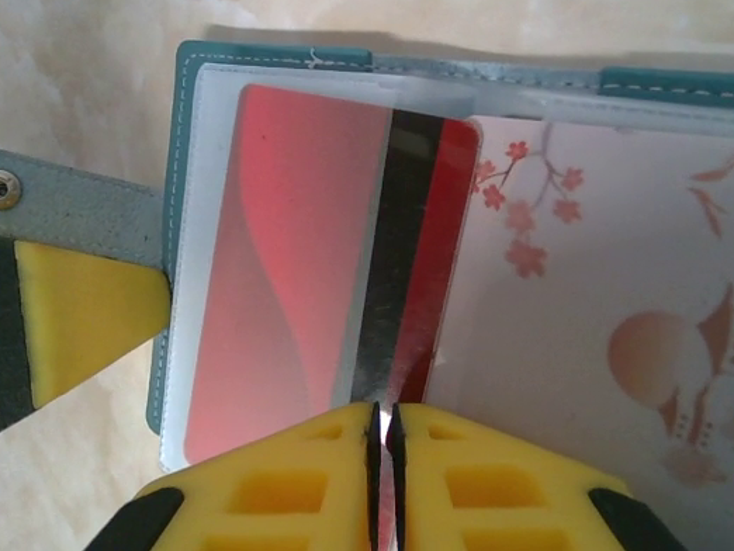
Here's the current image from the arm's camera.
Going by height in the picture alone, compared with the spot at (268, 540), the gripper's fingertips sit higher.
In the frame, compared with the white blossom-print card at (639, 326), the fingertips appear lower.
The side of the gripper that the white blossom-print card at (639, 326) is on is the right.
